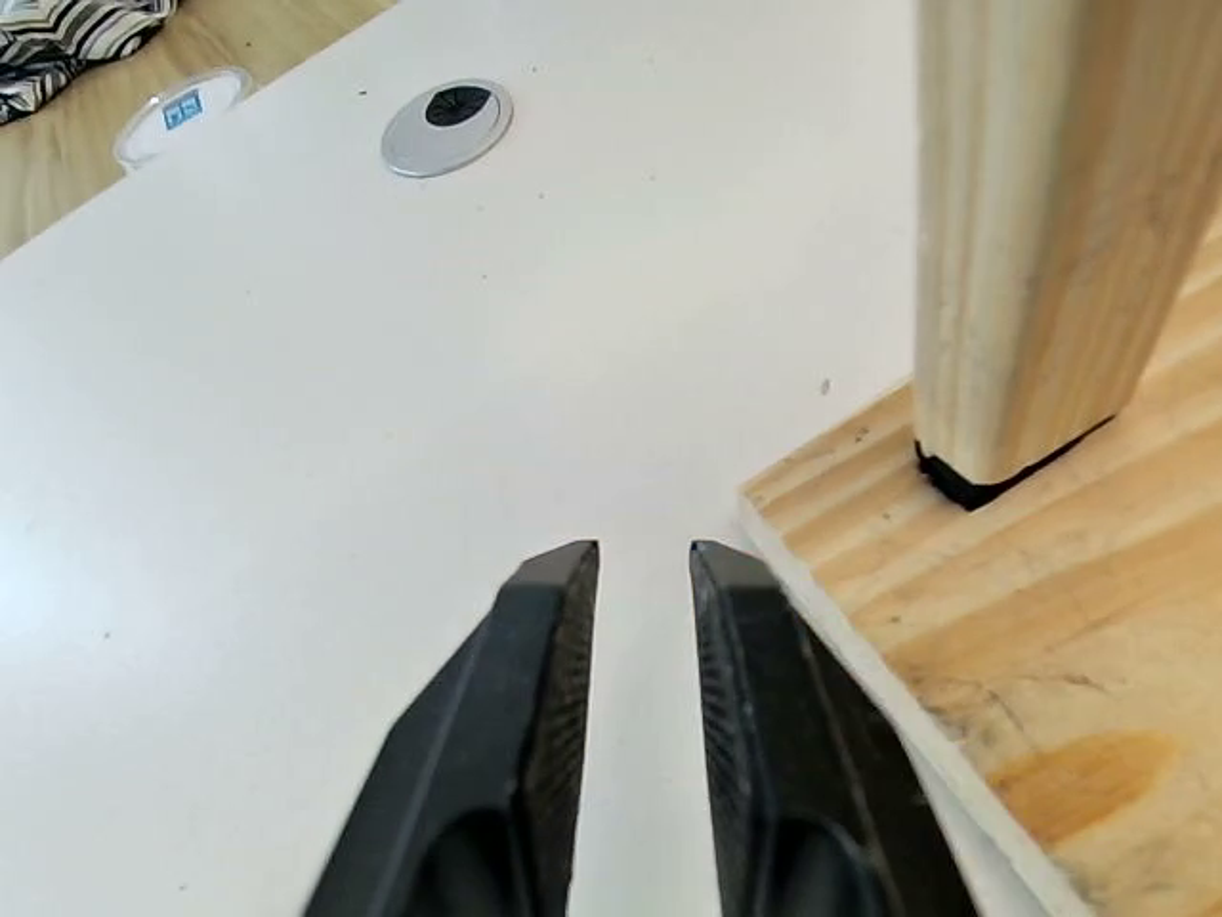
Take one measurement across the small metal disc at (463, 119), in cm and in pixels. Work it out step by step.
True size ~ 6.0 cm
Edge pixels: (384, 159), (509, 96)
Size in the image = sqrt((509 - 384)**2 + (159 - 96)**2) = 140 px
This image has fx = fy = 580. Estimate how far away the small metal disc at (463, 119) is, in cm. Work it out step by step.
Depth = focal length * true size / size in the image = 580 * 6.0 / 140 = 24.9 cm
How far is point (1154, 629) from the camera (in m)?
0.087
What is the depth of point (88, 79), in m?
0.413
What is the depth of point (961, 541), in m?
0.101
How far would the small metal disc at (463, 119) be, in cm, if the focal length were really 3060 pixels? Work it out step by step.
Depth = focal length * true size / size in the image = 3060 * 6.0 / 140 = 131.1 cm
